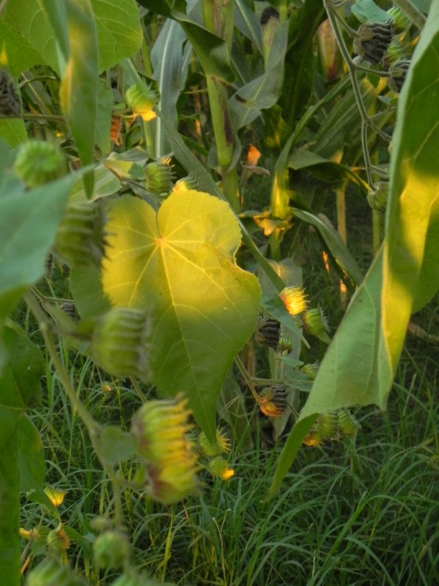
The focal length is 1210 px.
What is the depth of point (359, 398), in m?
0.43
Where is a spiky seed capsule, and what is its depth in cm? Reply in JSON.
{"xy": [122, 342], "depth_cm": 34.7}
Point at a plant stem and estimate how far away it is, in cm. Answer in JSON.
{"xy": [76, 402], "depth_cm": 34.7}
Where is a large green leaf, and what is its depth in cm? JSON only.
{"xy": [183, 289], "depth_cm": 52.9}
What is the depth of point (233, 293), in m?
0.52
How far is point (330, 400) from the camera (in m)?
0.42
